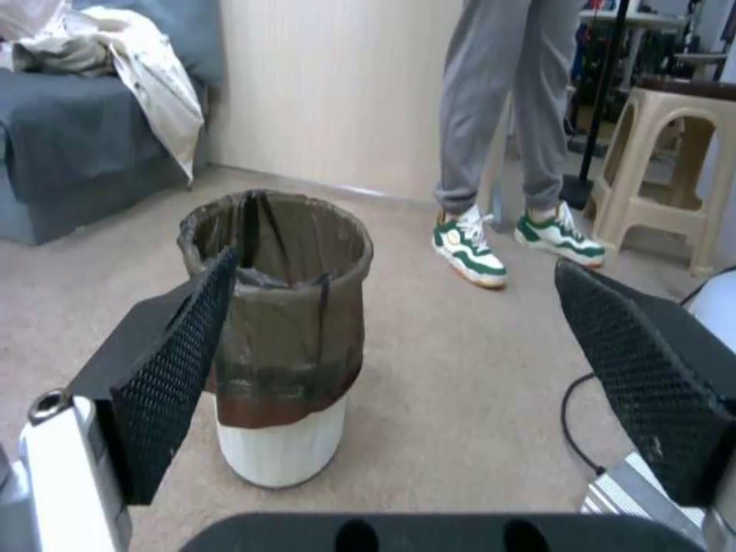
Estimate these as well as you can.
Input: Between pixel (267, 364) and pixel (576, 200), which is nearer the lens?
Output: pixel (267, 364)
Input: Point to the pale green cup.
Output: not in the image
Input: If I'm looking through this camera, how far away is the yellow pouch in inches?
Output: not in frame
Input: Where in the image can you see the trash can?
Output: (280, 337)
